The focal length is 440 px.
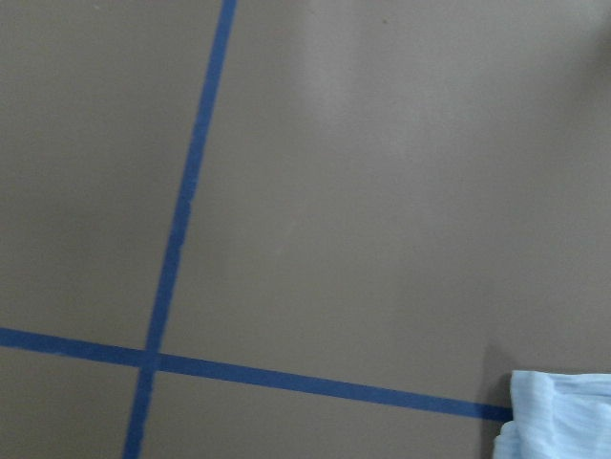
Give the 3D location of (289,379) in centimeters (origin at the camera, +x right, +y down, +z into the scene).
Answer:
(-1.0, 9.3, 28.0)

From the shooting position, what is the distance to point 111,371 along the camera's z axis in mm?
257

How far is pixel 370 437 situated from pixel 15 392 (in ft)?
0.69

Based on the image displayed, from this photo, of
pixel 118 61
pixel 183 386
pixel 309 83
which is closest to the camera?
pixel 183 386

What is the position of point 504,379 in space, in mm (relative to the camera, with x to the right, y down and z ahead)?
(141, 104, 315)

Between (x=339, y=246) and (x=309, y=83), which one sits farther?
(x=309, y=83)

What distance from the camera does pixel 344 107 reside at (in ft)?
1.09

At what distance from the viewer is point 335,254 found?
0.30 m

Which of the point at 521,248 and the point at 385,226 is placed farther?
the point at 521,248

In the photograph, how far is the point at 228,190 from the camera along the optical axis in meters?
0.30

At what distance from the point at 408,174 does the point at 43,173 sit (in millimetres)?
245

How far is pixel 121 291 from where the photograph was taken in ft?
0.88

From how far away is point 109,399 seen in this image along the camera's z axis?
0.25 m

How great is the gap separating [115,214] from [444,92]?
10.43 inches

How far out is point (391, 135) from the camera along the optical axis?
337mm

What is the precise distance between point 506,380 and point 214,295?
21.4 cm

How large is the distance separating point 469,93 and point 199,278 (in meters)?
0.26

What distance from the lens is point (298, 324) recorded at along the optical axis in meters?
0.29

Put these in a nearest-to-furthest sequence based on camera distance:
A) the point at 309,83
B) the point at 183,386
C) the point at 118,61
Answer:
the point at 183,386, the point at 118,61, the point at 309,83

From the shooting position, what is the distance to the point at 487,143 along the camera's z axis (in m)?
0.36

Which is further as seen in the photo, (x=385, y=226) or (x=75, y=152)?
(x=385, y=226)

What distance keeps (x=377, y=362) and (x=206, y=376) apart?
111mm

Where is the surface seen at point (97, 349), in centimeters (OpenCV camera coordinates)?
(-12.1, 6.8, 25.7)
